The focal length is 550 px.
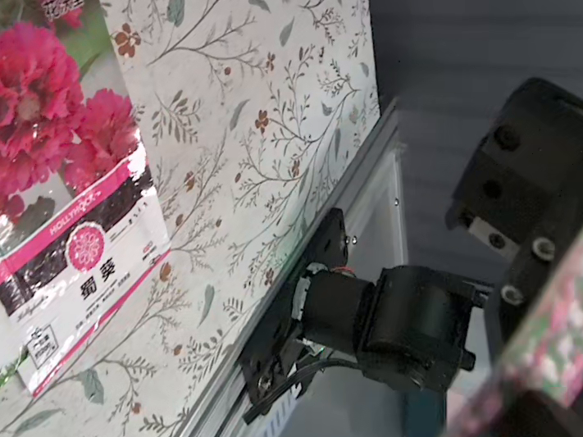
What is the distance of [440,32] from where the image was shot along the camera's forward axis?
0.662m

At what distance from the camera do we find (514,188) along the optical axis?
0.622ft

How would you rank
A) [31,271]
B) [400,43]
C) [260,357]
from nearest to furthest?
1. [31,271]
2. [260,357]
3. [400,43]

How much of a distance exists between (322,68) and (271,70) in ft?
0.332

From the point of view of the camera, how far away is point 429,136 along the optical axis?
75.5 cm

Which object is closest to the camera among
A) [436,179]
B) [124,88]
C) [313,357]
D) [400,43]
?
[124,88]

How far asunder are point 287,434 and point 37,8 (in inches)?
18.06

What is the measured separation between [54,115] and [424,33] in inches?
20.66

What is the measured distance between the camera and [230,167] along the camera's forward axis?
1.354ft

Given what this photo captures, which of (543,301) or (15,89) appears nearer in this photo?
(543,301)

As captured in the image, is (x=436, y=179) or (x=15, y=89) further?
(x=436, y=179)

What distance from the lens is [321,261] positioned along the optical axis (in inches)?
22.54

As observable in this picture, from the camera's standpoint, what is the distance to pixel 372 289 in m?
0.524

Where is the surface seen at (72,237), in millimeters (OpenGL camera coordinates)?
(-115, -8, -284)

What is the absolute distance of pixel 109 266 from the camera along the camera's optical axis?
1.021 ft

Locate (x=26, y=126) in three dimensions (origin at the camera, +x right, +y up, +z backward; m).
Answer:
(-0.125, 0.040, -0.245)

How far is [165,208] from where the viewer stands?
0.353m

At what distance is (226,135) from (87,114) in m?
0.137

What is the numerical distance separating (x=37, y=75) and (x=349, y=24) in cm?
39.7

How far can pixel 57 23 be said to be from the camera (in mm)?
243

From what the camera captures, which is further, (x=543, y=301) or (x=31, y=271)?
(x=31, y=271)

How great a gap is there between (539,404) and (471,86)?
64.0 cm

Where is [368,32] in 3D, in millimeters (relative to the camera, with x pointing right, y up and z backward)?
(88, 201, -620)
